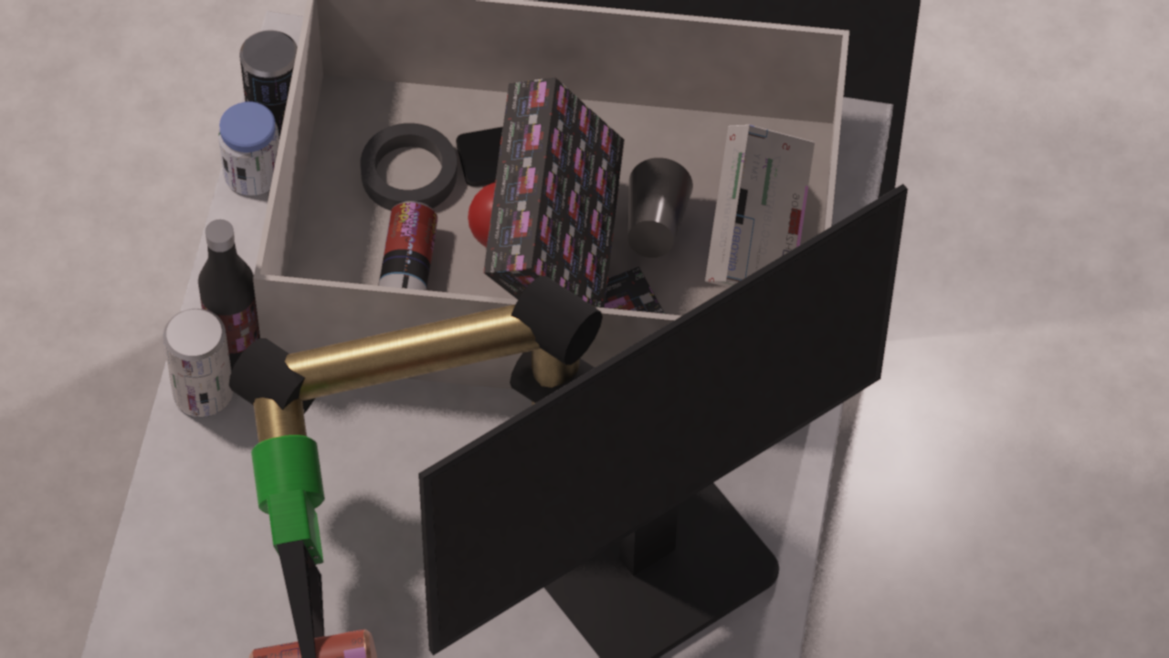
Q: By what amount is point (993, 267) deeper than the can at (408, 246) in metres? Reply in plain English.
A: It's 1.11 m farther away.
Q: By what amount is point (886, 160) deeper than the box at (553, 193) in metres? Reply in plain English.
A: It's 0.80 m farther away.
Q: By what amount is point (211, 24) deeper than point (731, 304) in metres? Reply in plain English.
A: It's 1.85 m farther away.
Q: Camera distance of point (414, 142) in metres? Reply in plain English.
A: 4.16 m, roughly.
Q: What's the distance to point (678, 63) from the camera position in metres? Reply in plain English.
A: Estimated at 4.13 m.
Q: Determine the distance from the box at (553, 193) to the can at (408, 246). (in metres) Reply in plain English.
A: Just about 0.21 m.
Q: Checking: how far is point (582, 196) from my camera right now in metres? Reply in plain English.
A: Approximately 3.97 m.
